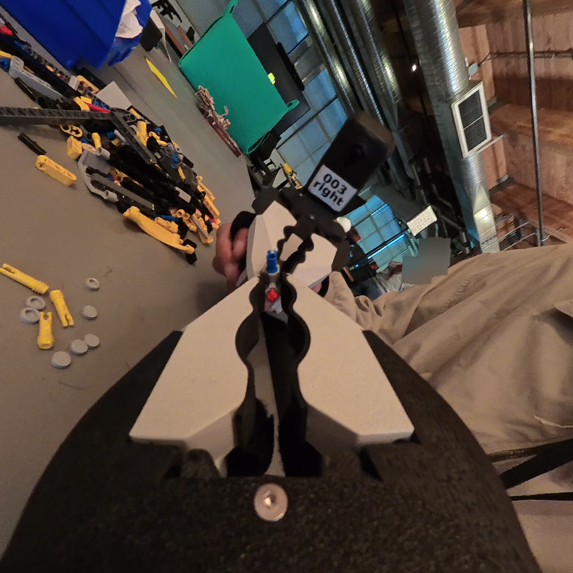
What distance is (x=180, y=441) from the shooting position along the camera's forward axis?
60 mm

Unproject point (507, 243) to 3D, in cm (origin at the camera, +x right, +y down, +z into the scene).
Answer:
(338.1, -62.4, 460.0)

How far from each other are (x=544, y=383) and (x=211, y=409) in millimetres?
358

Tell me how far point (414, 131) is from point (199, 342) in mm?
5984

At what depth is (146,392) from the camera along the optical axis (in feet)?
0.233

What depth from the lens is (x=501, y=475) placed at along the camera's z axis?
25.5 centimetres

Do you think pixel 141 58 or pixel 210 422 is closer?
pixel 210 422

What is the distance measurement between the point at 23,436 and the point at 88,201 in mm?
180

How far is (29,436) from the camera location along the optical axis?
108mm

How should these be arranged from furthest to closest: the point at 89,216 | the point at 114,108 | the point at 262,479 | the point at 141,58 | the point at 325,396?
the point at 141,58
the point at 114,108
the point at 89,216
the point at 325,396
the point at 262,479

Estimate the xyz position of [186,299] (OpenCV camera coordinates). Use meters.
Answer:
(-0.093, 0.013, 0.260)

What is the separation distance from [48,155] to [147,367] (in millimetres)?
232

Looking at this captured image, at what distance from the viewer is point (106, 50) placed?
315 millimetres

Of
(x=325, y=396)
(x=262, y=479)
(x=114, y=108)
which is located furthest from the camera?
(x=114, y=108)

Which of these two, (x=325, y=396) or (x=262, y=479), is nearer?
(x=262, y=479)

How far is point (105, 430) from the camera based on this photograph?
0.061 metres

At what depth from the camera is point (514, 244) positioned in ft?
14.810

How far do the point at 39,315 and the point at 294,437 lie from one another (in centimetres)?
21.3

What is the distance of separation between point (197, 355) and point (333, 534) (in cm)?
5.5

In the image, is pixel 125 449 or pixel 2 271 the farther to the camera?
pixel 2 271

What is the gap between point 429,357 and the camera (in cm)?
36.8

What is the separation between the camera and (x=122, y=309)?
0.187m

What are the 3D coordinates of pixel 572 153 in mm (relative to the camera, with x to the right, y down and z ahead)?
(2756, -1262, 2967)
